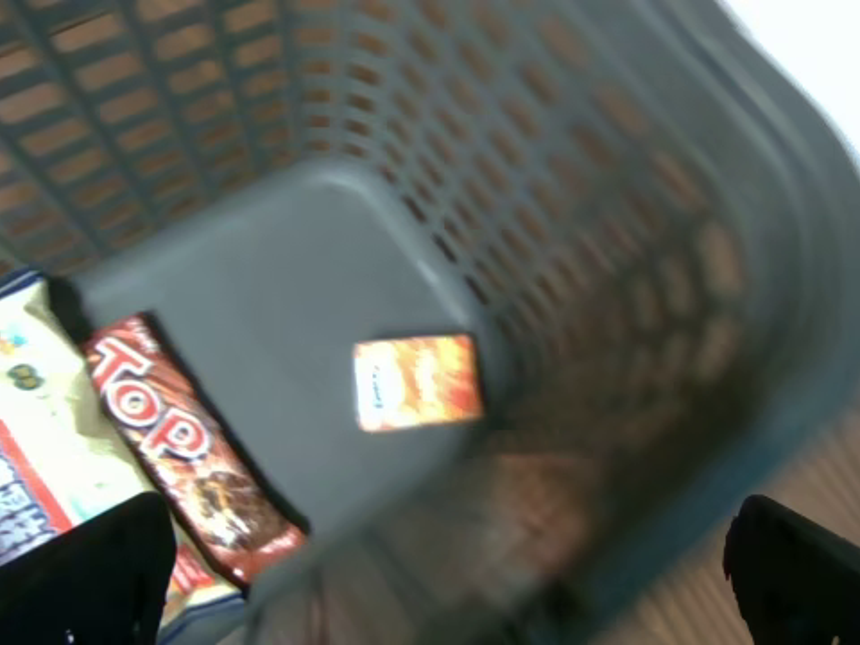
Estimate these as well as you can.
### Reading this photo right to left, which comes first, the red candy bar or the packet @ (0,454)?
The red candy bar

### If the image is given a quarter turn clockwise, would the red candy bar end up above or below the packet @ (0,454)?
Below

